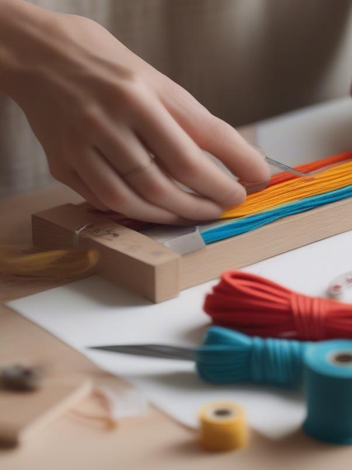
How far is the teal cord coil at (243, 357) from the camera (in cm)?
79.7
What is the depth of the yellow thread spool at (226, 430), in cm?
76.2
